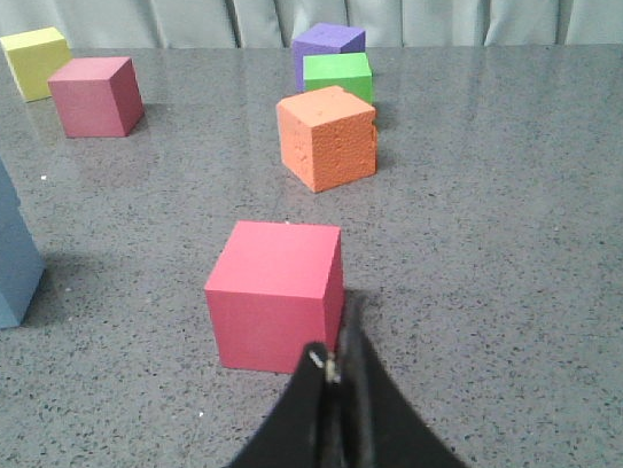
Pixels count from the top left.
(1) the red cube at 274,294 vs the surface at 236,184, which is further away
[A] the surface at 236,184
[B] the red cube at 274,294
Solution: [A]
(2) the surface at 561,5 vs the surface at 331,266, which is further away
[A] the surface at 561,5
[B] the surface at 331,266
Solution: [A]
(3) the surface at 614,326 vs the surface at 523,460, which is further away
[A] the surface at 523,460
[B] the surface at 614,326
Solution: [B]
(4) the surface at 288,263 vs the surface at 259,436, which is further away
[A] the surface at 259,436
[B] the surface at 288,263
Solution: [B]
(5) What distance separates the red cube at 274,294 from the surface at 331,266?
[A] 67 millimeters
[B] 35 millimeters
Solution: [B]
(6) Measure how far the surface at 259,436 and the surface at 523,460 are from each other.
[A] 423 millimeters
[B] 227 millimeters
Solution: [B]
